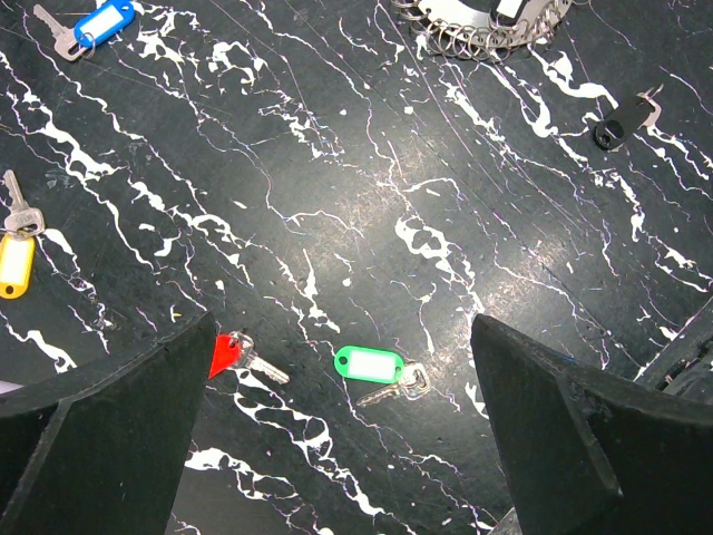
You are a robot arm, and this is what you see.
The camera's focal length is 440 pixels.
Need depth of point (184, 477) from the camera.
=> 30.1 centimetres or so.
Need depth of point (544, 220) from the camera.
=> 32.1 centimetres or so.
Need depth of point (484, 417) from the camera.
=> 30.9 centimetres or so.
